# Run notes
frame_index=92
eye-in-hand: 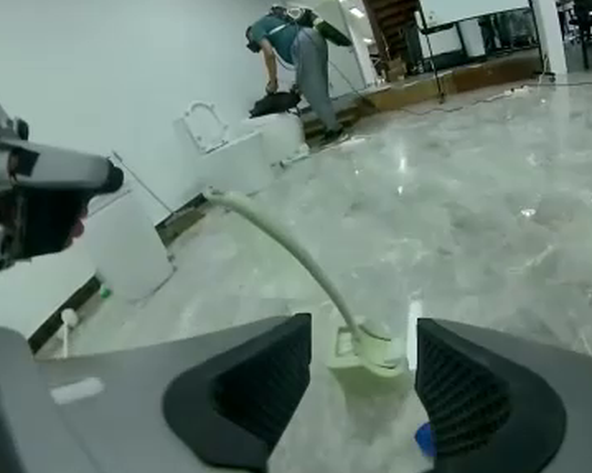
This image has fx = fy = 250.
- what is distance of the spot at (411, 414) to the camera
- 0.33 metres.
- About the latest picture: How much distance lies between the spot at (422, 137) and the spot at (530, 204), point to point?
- 1.01 metres.
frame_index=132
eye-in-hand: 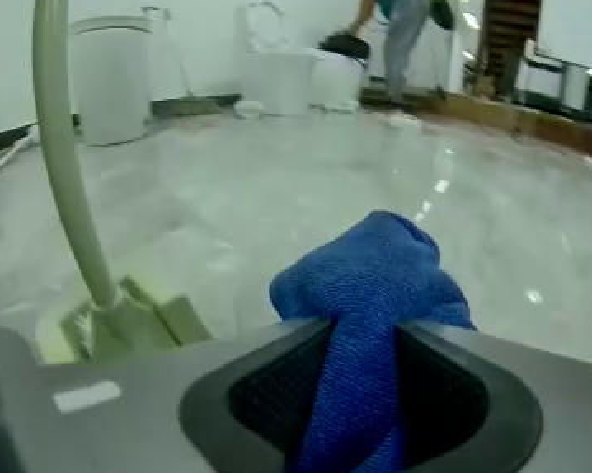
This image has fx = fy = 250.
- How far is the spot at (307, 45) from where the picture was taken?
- 2.09 metres.
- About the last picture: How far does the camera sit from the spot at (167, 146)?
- 0.87 metres.
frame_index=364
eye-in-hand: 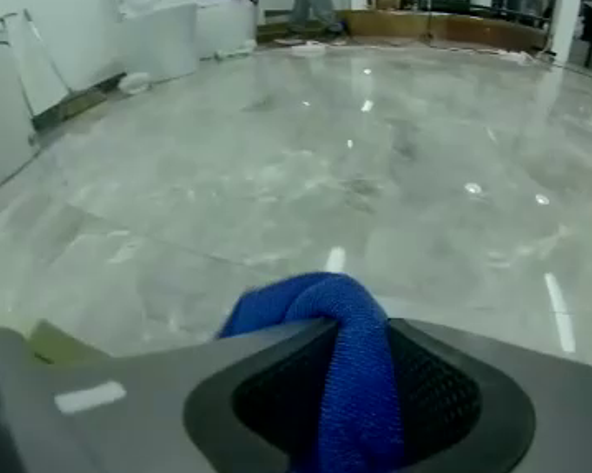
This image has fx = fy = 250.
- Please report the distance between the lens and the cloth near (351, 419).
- 0.09 metres.
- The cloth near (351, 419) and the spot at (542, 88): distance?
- 1.17 metres.
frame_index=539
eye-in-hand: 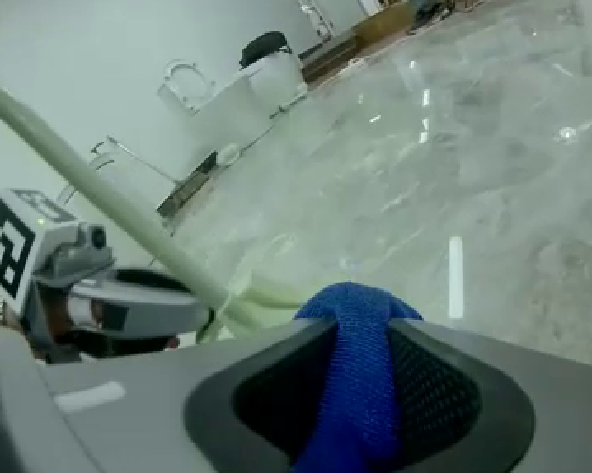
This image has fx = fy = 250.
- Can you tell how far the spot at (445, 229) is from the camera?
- 0.23 metres.
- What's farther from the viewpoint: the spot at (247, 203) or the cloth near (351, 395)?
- The spot at (247, 203).
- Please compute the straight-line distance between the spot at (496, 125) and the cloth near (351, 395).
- 0.38 metres.
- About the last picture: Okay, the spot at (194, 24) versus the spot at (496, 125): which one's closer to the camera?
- The spot at (496, 125).
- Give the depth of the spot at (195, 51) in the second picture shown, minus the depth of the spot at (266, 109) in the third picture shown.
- 0.95 metres.
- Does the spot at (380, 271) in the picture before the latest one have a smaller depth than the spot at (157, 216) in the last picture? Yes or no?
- Yes.
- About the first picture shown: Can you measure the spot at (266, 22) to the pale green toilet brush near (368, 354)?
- 2.41 metres.
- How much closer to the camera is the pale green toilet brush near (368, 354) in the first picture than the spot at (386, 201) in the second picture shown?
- 0.13 metres.
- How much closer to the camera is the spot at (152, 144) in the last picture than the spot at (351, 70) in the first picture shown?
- 2.09 metres.
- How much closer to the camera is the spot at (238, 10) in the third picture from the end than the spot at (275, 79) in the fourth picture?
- 0.58 metres.
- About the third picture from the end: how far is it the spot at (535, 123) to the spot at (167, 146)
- 3.06 metres.
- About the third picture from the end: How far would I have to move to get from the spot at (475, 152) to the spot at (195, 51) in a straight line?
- 1.96 metres.
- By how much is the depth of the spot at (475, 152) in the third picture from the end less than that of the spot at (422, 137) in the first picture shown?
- 0.45 metres.
